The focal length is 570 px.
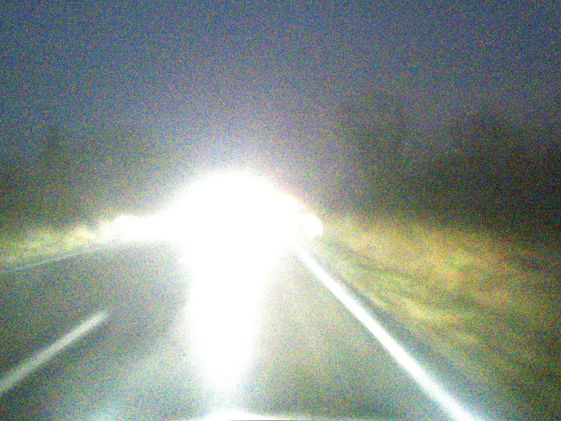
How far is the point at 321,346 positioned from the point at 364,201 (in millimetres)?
21776

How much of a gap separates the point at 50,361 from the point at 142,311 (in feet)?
8.28

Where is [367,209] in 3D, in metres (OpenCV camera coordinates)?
(4.28, -0.04, 27.87)

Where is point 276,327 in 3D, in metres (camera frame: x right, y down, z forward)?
(-0.05, 1.44, 7.30)

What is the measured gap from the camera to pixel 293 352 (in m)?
6.11

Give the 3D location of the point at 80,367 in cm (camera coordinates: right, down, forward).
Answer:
(-188, 140, 527)

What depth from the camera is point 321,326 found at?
7.44 metres

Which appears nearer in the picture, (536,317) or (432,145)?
(536,317)

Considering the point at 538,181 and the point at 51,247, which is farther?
the point at 51,247

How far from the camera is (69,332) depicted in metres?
6.83

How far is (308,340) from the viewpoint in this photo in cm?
667

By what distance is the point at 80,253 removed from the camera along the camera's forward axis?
61.5ft

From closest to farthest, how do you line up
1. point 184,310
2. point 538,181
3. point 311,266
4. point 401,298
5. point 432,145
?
point 184,310, point 401,298, point 538,181, point 311,266, point 432,145

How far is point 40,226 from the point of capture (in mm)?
25317

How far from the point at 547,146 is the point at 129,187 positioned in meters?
41.4

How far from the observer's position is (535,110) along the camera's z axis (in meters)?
11.2

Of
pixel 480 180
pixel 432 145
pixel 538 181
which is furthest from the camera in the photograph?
pixel 432 145

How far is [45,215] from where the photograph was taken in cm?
2595

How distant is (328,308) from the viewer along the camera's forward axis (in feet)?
28.5

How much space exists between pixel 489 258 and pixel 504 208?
1735mm

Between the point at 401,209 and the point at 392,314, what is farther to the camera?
the point at 401,209

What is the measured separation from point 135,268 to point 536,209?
9.32 meters

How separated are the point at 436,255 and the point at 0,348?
1246 cm
